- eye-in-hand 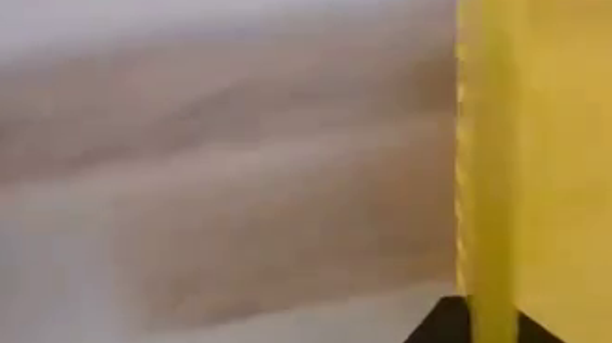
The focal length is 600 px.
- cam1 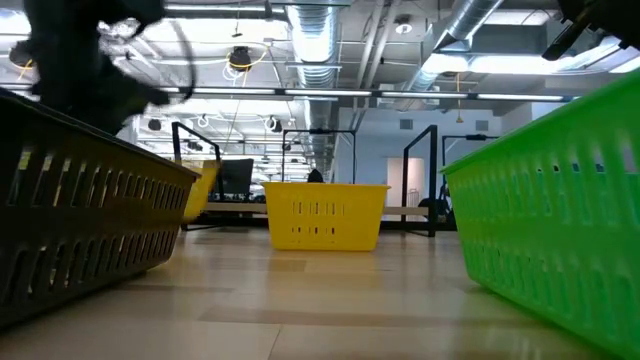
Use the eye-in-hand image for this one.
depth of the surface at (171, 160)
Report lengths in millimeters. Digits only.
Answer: 162
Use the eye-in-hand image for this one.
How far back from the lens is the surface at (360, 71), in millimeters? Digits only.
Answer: 158
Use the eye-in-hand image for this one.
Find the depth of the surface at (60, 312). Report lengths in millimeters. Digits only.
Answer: 166
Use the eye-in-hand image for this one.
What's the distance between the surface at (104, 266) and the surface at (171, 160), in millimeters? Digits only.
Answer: 33
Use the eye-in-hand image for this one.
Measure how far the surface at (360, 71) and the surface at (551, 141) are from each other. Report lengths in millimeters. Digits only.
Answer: 54
